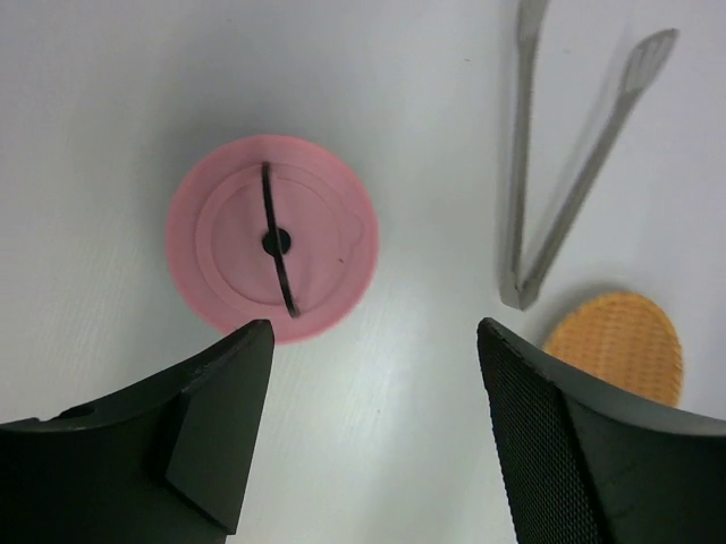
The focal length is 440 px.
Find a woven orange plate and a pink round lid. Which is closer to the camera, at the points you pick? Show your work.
Woven orange plate: pixel (618, 337), depth ≈ 41.5 cm
Pink round lid: pixel (220, 260), depth ≈ 25.0 cm
Compare the depths: 25.0 < 41.5
Closer: pink round lid
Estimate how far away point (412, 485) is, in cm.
38.1
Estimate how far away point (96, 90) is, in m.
0.282
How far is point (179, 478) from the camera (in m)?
0.082
